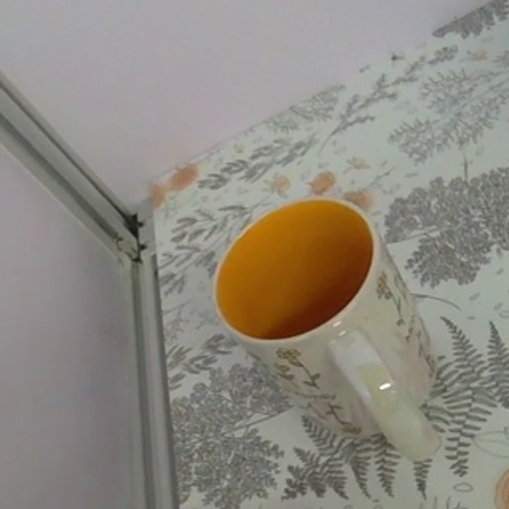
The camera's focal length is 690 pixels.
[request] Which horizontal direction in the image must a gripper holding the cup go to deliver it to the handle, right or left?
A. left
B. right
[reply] B
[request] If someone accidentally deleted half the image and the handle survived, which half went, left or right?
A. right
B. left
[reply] B
